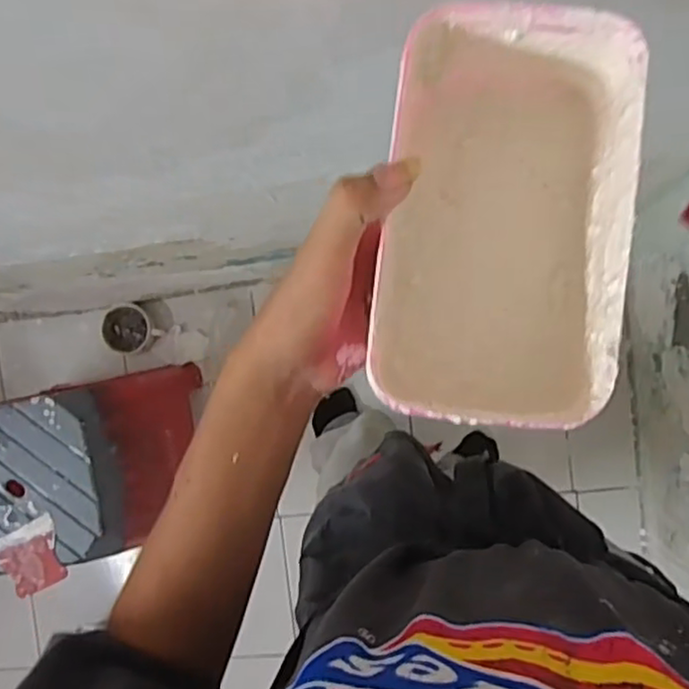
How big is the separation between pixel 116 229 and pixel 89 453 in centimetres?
33.8

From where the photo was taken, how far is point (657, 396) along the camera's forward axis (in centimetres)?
124.2

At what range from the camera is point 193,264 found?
1.16 m

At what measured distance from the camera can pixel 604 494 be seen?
1.37m

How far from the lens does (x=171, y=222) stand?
3.021 ft

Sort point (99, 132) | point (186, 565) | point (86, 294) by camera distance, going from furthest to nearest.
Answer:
point (86, 294), point (99, 132), point (186, 565)

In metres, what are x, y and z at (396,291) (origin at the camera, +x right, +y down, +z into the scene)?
(0.027, -0.027, 0.375)

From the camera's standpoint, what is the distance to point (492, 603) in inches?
12.51

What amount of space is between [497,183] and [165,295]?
1.18 m

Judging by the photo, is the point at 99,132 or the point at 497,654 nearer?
the point at 497,654

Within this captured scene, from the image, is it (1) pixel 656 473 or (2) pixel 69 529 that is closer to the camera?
(2) pixel 69 529

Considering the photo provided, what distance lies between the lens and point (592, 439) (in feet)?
4.50

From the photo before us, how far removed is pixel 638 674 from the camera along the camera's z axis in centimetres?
25.2

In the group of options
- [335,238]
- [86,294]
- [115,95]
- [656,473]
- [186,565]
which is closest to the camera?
[335,238]

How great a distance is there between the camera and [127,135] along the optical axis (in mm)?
616

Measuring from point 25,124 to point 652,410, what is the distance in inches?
44.40

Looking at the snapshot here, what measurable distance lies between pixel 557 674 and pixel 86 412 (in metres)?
0.91

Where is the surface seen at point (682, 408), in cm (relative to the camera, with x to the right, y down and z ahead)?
(54.1, 10.8, 112.9)

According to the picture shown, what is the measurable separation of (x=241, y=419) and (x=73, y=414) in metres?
0.75

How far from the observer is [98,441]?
1.04 m

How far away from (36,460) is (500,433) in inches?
34.43

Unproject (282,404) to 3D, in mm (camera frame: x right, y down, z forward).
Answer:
(-34, 33, 360)

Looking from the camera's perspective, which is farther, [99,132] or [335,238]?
[99,132]
